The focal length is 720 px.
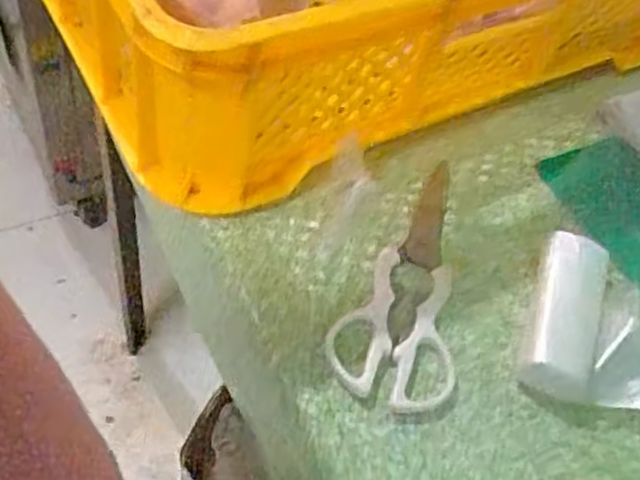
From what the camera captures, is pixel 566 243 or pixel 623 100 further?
pixel 623 100

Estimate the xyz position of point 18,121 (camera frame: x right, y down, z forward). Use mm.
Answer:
(-555, -219, 1276)

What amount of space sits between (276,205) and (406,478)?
0.635ft

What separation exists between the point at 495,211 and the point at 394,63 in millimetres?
136

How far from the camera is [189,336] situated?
1.217m

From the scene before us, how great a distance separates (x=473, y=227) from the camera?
52.4 cm

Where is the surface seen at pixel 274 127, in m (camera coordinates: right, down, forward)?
(-0.030, -0.074, 0.463)

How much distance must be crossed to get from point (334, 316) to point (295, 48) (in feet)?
0.556

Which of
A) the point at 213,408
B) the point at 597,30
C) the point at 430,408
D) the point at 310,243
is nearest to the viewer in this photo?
the point at 430,408

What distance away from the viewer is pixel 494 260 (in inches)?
20.21

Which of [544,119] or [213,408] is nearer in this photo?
[544,119]

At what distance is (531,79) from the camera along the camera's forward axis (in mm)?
590

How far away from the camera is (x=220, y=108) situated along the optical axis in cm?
43.8

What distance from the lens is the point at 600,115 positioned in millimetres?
595

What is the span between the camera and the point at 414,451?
42.7 cm

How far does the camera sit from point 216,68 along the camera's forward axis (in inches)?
15.44

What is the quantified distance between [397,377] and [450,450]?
0.160 feet

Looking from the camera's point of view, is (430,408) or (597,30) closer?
(430,408)

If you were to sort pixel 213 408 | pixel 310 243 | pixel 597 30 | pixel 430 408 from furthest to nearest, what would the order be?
pixel 213 408 → pixel 597 30 → pixel 310 243 → pixel 430 408

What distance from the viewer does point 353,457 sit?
414 millimetres

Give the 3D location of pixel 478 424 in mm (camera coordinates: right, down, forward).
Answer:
(91, 106, 441)

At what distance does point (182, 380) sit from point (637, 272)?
86.5cm

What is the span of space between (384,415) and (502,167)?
0.738ft
